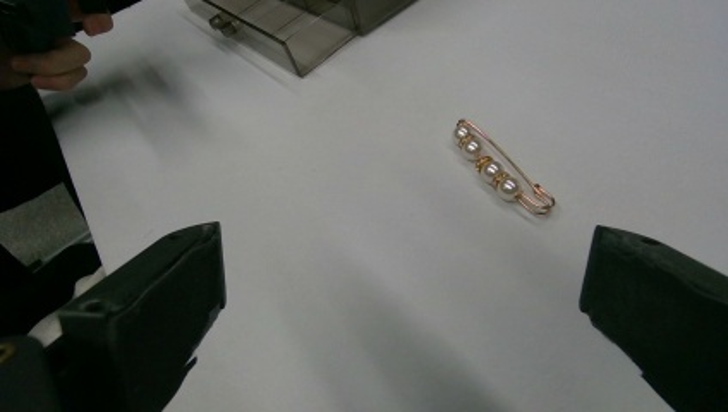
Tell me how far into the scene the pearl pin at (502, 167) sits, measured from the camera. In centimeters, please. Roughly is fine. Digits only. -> 19
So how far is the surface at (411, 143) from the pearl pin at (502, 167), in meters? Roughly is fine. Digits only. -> 0.06
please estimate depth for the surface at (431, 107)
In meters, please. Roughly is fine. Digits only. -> 0.24
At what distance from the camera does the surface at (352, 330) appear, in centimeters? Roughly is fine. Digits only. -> 16
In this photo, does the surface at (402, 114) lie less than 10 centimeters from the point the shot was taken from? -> no
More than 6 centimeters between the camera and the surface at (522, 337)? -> yes
